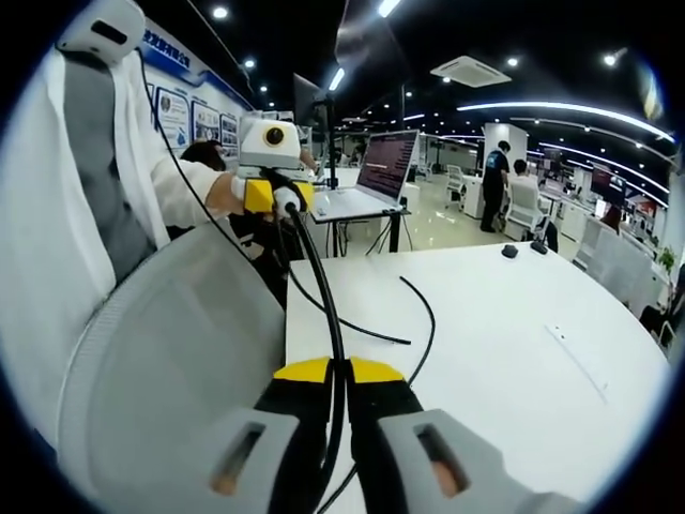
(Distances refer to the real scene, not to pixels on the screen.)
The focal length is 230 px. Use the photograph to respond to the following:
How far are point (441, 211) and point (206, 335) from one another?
14.554ft

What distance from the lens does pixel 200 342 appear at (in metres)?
0.23

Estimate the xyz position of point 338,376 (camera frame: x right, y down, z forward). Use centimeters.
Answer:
(-0.2, 6.5, 11.2)

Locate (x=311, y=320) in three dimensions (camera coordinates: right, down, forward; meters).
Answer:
(-0.063, 0.127, 0.443)

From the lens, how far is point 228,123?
2755mm

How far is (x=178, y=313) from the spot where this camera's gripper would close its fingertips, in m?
0.22

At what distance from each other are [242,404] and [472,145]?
660.1cm

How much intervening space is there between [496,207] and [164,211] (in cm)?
375.8

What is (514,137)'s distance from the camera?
3.87 metres

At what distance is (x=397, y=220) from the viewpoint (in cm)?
82.9

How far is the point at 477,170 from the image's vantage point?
15.668 feet

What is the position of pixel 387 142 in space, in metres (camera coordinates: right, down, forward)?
(0.160, -0.408, 0.716)

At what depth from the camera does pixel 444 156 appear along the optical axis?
16.612 ft

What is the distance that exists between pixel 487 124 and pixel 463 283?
626.0cm

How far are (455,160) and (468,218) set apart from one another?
94.75 inches

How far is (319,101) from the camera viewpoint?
1359mm

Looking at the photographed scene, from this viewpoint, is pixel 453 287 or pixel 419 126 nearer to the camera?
pixel 453 287

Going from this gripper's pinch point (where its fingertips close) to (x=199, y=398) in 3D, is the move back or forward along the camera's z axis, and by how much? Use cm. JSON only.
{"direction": "forward", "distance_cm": 5.4}

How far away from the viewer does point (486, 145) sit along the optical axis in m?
4.51

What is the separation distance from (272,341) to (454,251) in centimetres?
66.0

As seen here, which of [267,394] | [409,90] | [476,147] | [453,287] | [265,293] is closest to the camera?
[267,394]

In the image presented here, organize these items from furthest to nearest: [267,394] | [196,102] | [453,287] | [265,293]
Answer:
[196,102] → [453,287] → [265,293] → [267,394]

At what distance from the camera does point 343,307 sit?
481 millimetres

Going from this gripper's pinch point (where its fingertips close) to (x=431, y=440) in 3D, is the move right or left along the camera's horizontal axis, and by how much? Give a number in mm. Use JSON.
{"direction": "right", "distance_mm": 21}

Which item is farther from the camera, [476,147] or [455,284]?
[476,147]

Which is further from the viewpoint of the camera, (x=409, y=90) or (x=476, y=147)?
(x=476, y=147)

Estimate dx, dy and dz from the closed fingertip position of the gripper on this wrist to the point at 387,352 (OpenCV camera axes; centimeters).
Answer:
(7.5, 10.4, 24.0)
